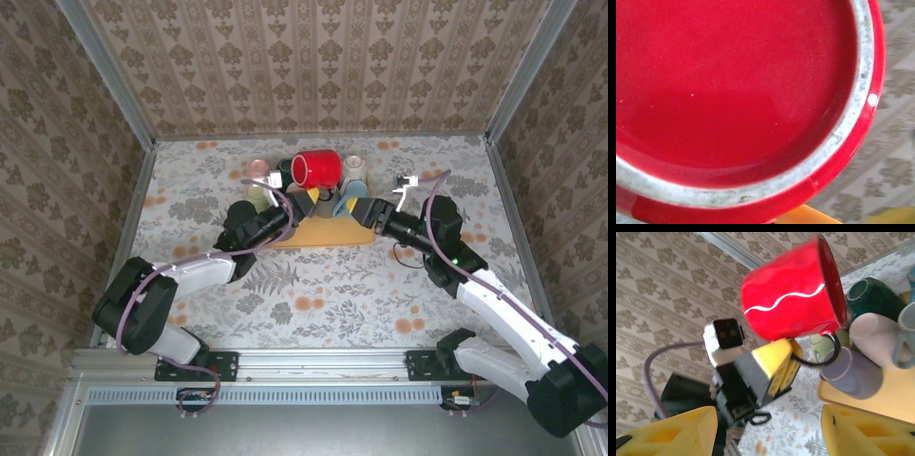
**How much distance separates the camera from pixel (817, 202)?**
I'd estimate 689 mm.

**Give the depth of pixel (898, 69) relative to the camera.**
It's about 644 mm away.

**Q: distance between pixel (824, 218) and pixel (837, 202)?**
About 638 mm.

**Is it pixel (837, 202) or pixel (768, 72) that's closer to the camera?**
Looks like pixel (768, 72).

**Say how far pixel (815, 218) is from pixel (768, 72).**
Just about 40 mm.

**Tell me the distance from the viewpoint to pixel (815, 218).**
Close to 77 mm.

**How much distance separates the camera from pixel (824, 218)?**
I'd estimate 78 mm.

